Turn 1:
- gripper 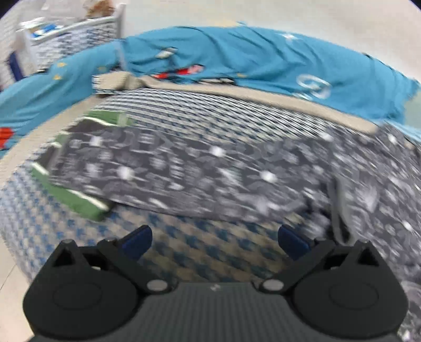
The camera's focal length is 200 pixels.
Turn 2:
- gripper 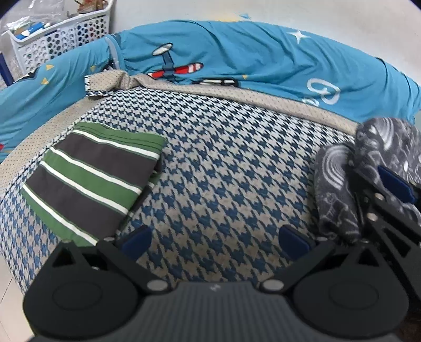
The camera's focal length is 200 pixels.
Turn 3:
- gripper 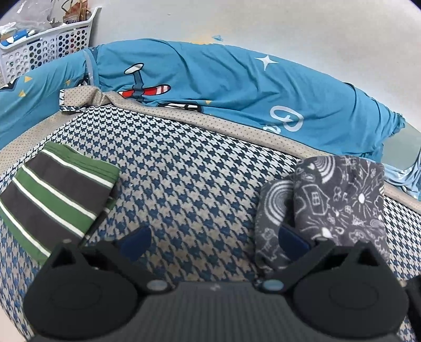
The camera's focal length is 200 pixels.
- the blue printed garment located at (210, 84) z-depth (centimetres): 39.6
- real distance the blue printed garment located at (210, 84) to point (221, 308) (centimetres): 42.7
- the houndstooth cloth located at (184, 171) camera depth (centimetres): 32.0
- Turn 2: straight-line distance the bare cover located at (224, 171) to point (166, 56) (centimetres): 38.1
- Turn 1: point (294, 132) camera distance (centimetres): 32.2
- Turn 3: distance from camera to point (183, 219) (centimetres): 26.0
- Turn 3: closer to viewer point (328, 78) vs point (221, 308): point (221, 308)
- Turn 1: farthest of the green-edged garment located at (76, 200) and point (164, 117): point (164, 117)
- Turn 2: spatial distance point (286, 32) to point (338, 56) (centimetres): 12.0
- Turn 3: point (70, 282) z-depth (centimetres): 5.1
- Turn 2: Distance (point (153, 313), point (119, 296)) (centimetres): 1.4
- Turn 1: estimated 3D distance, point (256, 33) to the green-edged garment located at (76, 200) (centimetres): 49.3
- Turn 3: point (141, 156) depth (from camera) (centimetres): 33.4
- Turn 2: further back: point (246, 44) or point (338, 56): point (246, 44)
